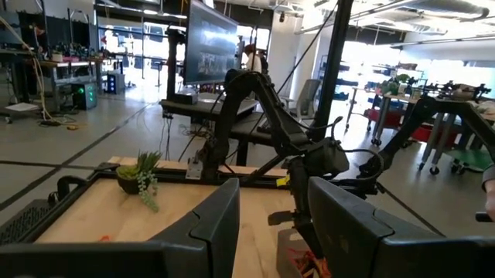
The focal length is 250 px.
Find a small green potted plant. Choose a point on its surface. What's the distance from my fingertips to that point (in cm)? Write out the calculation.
Where the fingertips would meet: at (272, 185), depth ≈ 11.0 cm
Small green potted plant: at (136, 177), depth ≈ 72.7 cm
Ahead = object depth − fingertip depth = 72.7 − 11.0 = 61.7 cm
Right of the fingertips ≈ -33.9 cm
Down from the fingertips ≈ 8.7 cm
Straight-line distance = √(ahead² + right² + down²) = √(61.7² + (-33.9)² + 8.7²) = 70.9 cm
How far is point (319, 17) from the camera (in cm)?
533.4
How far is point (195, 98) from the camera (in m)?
1.434
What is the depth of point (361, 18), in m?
5.047
